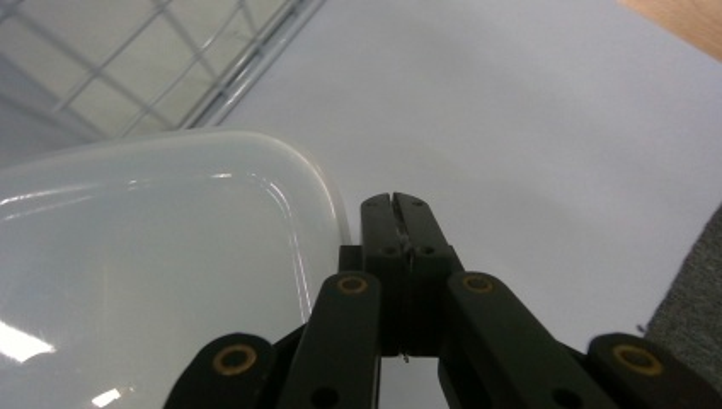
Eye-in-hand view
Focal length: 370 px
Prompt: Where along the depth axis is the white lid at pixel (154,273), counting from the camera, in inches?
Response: 6.3

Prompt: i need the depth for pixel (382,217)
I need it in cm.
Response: 9.7

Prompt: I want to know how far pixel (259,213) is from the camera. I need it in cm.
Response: 16.5

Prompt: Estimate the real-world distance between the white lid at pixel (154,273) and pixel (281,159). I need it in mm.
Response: 75

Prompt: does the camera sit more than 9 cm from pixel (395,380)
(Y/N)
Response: Y.

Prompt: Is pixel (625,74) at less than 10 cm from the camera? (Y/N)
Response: N.

